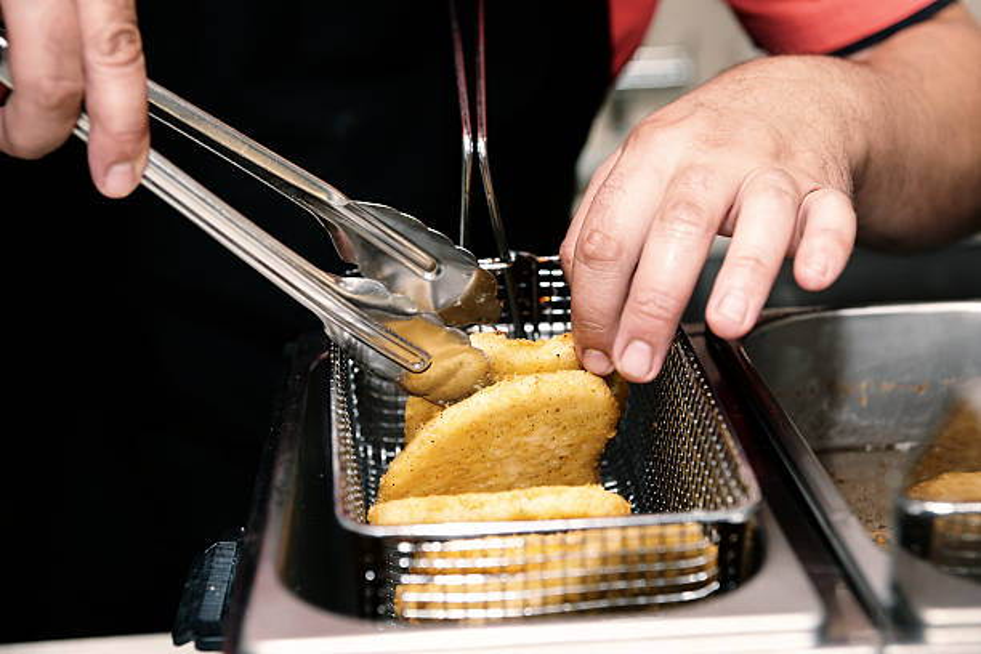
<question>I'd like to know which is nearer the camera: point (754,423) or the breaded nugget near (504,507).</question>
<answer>The breaded nugget near (504,507).</answer>
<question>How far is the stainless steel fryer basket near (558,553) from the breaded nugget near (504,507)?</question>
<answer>Close to 1.9 inches.</answer>
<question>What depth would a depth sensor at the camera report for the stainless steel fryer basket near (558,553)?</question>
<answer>I'd say 21.2 inches.</answer>
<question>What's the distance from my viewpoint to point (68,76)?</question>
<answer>I'd say 23.9 inches.</answer>
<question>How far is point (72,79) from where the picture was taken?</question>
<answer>I'd estimate 23.9 inches.</answer>
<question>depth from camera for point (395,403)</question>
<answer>Looks like 29.3 inches.</answer>
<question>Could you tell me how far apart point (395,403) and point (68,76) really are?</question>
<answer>Somewhere around 9.6 inches.</answer>
